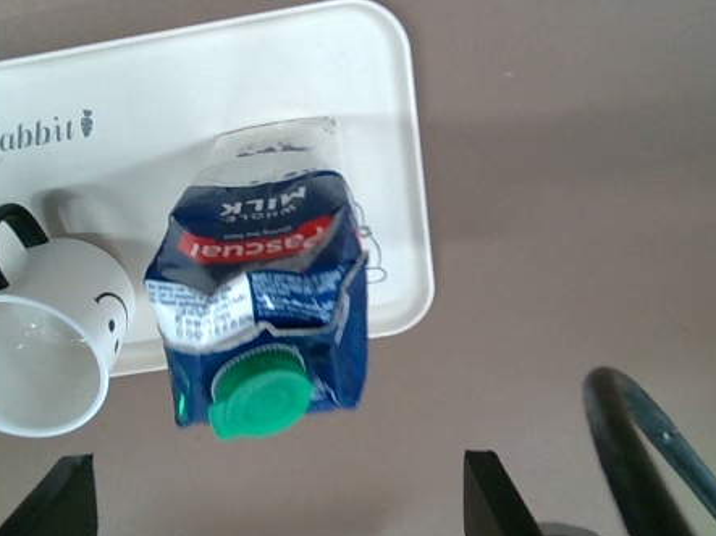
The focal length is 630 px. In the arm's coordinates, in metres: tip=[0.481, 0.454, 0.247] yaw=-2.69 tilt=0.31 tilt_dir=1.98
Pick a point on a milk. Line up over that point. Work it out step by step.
Milk: at (262, 314)
Where the gripper would land: (286, 381)
Offset right in the image ≈ -0.008 m
Offset up in the image ≈ 0.015 m
Image right, in the arm's axes = (cos(yaw), sin(yaw)) = (cos(-2.69), sin(-2.69)) = (-0.900, -0.436)
Image up, in the arm's axes = (-sin(yaw), cos(yaw)) = (0.436, -0.900)
Move = offset right × image right + offset up × image up = -0.008 × (-0.900, -0.436) + 0.015 × (0.436, -0.900) = (0.014, -0.010) m
Target = tip + move = (0.481, 0.454) + (0.014, -0.010) = (0.495, 0.444) m
Distance to move = √(0.014² + (-0.010)²) = 0.017 m
Lined up before moving (within 0.02 m)? 0.017 < 0.02, so yes
